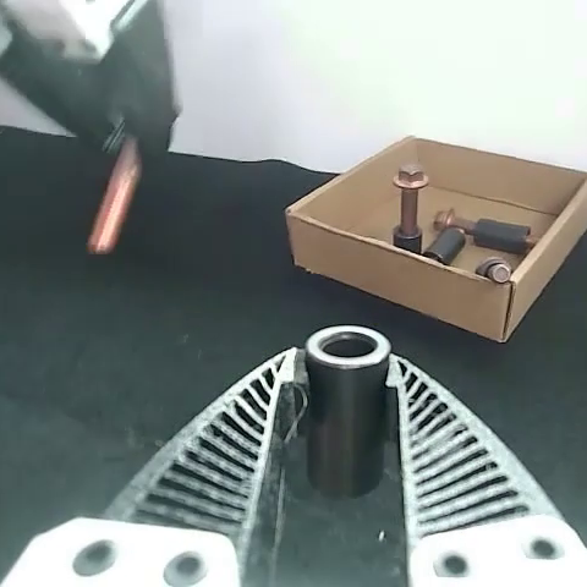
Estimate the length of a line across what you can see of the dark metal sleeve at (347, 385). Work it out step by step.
Actual span ~ 4.0 cm
Opposite edges: (347, 325), (347, 497)
Apparent span = 497 - 325 = 172 px
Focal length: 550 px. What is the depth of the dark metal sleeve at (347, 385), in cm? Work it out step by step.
Distance = focal length * actual span / apparent span = 550 * 4.0 / 172 = 12.8 cm
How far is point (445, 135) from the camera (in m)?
0.441
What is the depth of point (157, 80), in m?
0.176
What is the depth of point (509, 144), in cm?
42.6
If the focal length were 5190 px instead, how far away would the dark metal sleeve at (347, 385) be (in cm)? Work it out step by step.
Distance = focal length * actual span / apparent span = 5190 * 4.0 / 172 = 120.7 cm
